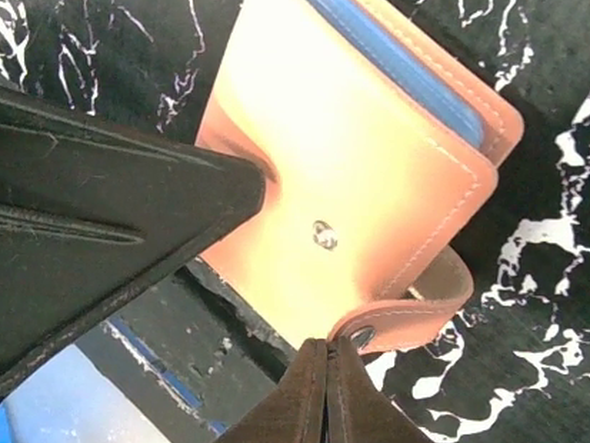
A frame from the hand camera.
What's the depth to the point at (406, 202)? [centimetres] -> From the lens, the point at (406, 202) is about 13.9 cm away.
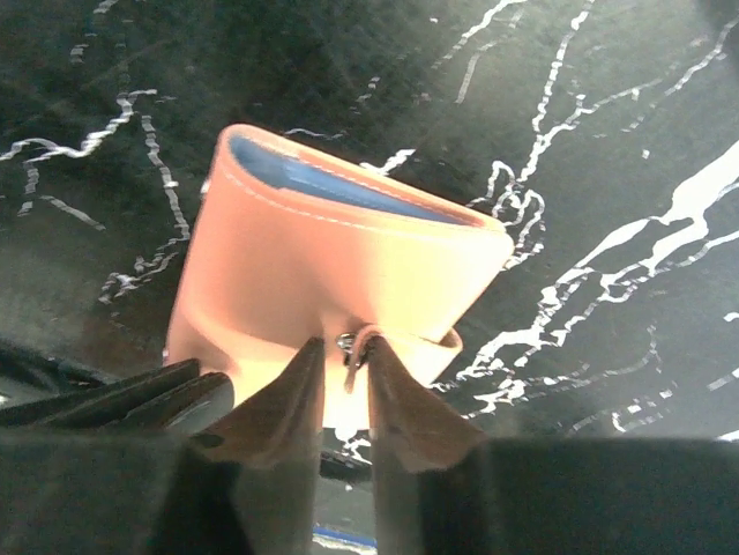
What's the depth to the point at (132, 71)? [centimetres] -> From the lens, the point at (132, 71) is about 10.5 cm away.
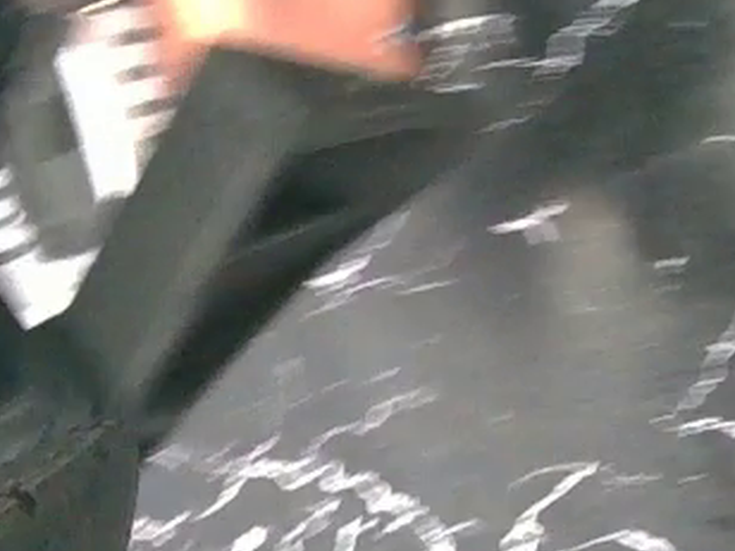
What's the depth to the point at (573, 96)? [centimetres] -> From the lens, the point at (573, 96) is about 23.4 cm away.
